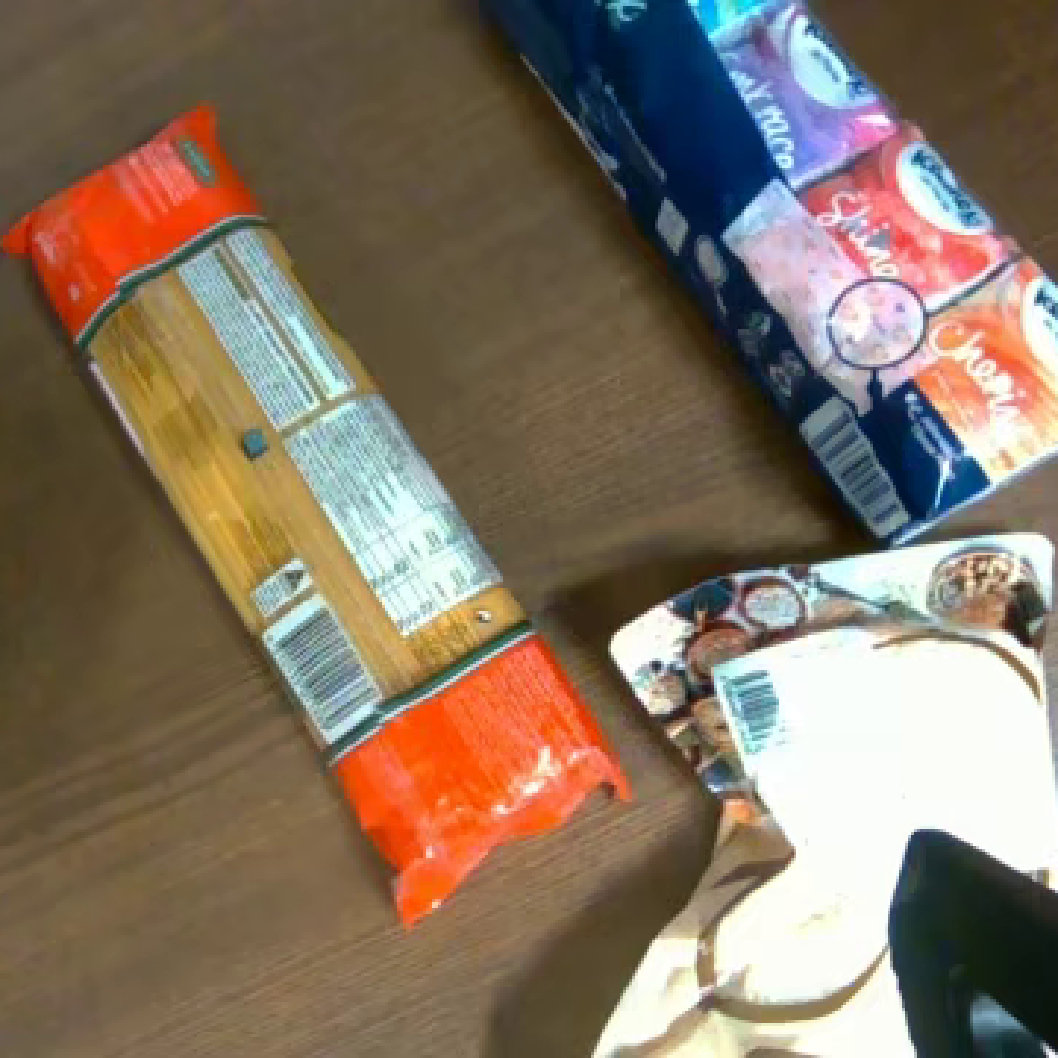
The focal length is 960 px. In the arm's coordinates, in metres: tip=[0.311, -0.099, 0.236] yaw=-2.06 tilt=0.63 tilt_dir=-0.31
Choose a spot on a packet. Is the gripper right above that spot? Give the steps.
Packet: at (454, 733)
Where the gripper would land: (513, 761)
Gap right in the image: about -0.019 m
Gap up in the image: about 0.009 m
Image right, in the arm's axes = (cos(yaw), sin(yaw)) = (cos(-2.06), sin(-2.06)) = (-0.470, -0.883)
Image up, in the arm's axes = (-sin(yaw), cos(yaw)) = (0.883, -0.470)
Move = gap right * image right + gap up * image up = -0.019 * (-0.470, -0.883) + 0.009 * (0.883, -0.470) = (0.017, 0.013) m
Goal = tip + move = (0.311, -0.099) + (0.017, 0.013) = (0.328, -0.086) m
Distance to move = sqrt(0.017^2 + 0.013^2) = 0.021 m
Lined up (within 0.02 m)? 0.021 >= 0.02, so no
